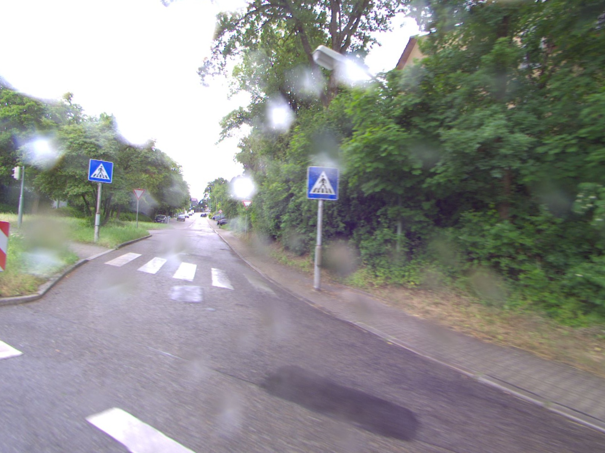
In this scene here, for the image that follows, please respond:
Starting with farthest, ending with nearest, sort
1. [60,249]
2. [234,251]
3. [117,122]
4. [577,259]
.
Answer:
[234,251] → [117,122] → [60,249] → [577,259]

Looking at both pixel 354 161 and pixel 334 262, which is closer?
pixel 354 161

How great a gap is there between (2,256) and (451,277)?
344 inches

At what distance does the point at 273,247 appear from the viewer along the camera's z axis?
1908 cm

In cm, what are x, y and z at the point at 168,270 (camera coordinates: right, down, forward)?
(-388, 125, 1076)

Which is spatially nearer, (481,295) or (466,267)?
(481,295)

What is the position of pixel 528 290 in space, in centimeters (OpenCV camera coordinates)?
(442, 120, 728)

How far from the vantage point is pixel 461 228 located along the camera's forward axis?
9.50 meters

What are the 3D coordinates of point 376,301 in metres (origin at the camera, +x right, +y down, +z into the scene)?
(1.77, 1.73, 8.92)

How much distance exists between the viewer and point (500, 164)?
702 centimetres

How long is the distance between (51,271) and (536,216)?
10.3 metres

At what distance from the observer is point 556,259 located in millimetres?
7231

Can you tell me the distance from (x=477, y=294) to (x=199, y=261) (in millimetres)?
9759

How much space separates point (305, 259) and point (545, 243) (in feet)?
28.1

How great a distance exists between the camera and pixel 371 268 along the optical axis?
33.4 feet

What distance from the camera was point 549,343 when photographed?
5918mm

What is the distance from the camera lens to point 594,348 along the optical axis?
5.85 m

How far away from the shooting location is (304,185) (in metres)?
12.1

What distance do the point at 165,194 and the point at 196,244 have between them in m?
46.7

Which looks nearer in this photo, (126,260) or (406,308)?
(406,308)

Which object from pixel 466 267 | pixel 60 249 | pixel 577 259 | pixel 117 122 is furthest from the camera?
pixel 117 122

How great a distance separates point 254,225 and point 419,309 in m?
18.0

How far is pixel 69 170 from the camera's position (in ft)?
55.1
